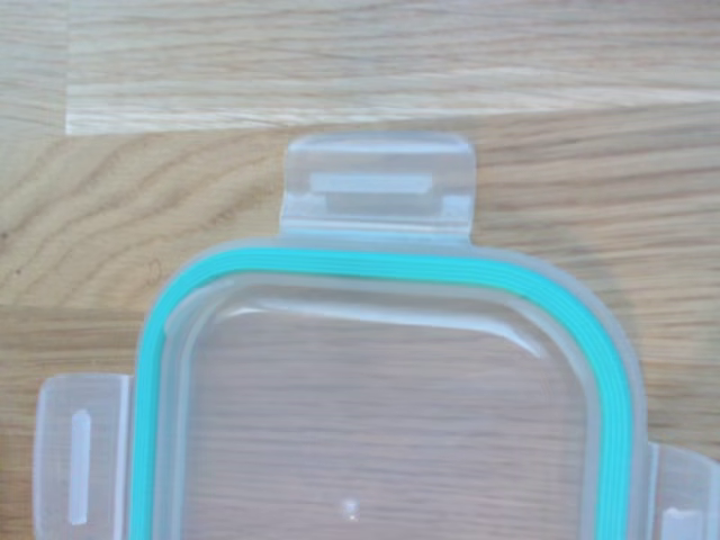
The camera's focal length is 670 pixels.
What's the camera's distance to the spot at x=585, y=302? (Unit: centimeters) roughly 15.4 cm
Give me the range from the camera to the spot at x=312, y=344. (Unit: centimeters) roughly 17.5 cm
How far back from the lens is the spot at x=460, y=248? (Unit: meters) roughly 0.161 m
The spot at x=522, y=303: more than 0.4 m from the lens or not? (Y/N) N
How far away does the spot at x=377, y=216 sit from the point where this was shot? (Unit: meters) roughly 0.169 m
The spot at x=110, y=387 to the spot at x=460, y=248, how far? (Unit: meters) roughly 0.107 m
